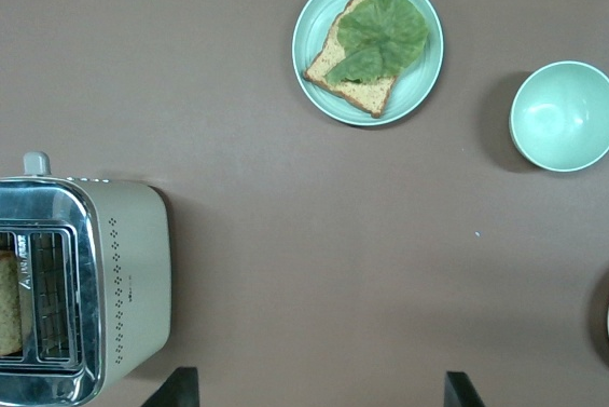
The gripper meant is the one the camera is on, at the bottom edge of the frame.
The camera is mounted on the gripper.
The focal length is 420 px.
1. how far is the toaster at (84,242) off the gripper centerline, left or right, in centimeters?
Left by 26.6 centimeters.
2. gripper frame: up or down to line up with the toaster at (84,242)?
Up.
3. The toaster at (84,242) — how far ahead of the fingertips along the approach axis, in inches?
10.7 inches.
